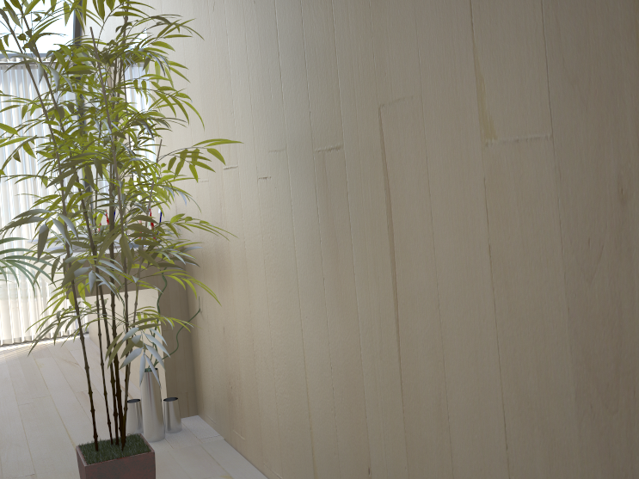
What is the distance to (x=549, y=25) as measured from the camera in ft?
4.04

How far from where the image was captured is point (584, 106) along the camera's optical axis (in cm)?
119

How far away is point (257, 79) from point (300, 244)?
1.87ft

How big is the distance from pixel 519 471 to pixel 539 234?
45cm

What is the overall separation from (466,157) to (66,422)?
2691mm

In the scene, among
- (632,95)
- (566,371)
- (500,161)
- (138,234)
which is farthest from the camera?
(138,234)

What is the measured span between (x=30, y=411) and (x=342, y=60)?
2.71m

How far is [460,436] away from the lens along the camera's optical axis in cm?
159

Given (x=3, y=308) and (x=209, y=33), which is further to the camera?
(x=3, y=308)

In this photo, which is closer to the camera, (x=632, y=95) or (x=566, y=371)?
(x=632, y=95)

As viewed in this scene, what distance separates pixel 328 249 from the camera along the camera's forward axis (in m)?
2.06

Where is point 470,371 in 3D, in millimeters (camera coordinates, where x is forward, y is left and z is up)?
(1536, -296, -257)

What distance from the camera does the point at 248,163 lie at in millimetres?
2554

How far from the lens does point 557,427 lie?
1330 mm

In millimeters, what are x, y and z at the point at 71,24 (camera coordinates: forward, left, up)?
(14979, 5027, 4363)

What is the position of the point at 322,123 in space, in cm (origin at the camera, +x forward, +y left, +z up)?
(201, -1, 31)

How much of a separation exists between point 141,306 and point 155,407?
73 cm

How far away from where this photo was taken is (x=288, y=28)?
2140 millimetres

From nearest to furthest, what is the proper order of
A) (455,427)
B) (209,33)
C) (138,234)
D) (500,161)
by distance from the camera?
1. (500,161)
2. (455,427)
3. (138,234)
4. (209,33)

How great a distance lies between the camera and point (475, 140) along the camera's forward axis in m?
1.44

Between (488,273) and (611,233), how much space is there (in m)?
0.31

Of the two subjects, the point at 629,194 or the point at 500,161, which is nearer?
the point at 629,194

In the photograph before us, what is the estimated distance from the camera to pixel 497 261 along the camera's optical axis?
55.9 inches
